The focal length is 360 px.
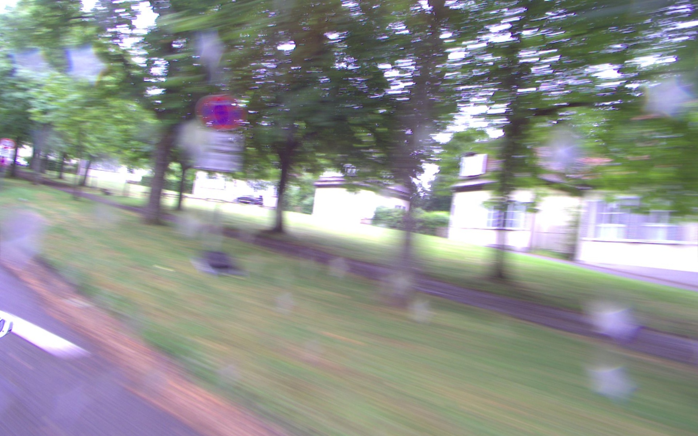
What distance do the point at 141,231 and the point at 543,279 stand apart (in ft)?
37.3

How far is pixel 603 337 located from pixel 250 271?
5.65 meters

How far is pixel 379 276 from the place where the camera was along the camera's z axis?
808 centimetres

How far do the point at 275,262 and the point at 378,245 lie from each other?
8.20 meters

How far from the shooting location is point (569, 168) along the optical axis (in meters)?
10.3

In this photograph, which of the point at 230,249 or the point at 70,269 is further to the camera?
the point at 230,249

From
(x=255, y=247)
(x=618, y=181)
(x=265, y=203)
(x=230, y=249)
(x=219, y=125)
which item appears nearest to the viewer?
(x=219, y=125)

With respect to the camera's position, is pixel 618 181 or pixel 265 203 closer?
pixel 618 181

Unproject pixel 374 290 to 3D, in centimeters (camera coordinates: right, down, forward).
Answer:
(41, 103, 605)

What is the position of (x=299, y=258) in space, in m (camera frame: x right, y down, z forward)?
(-1.28, 0.75, 9.00)

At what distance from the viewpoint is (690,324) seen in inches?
262

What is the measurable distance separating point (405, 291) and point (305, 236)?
10656 millimetres

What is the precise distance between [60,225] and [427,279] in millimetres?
9754

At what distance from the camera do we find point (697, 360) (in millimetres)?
4720

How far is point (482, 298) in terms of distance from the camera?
7.10 metres

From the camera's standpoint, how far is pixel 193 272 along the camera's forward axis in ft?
19.5

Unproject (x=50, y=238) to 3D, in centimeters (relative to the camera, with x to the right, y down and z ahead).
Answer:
(-695, 23, 832)

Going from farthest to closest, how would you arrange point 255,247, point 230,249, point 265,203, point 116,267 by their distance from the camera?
point 265,203
point 255,247
point 230,249
point 116,267

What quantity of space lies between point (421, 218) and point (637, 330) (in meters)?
4.27

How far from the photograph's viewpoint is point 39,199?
619 inches

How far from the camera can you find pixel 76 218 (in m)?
10.9

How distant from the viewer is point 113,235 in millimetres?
8715
